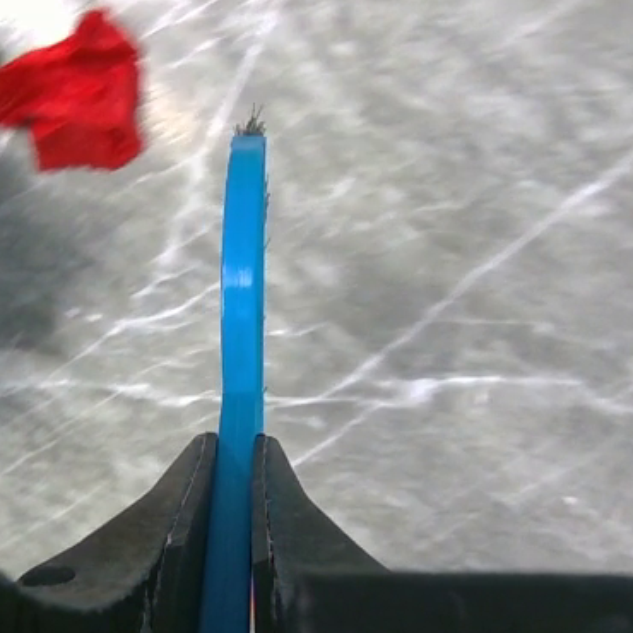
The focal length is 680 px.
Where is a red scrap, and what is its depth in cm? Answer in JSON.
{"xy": [72, 91], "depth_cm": 28.7}
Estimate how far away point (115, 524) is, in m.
0.094
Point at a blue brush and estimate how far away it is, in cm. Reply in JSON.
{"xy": [242, 336], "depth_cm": 14.1}
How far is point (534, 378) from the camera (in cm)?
33.7
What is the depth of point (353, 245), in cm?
32.1
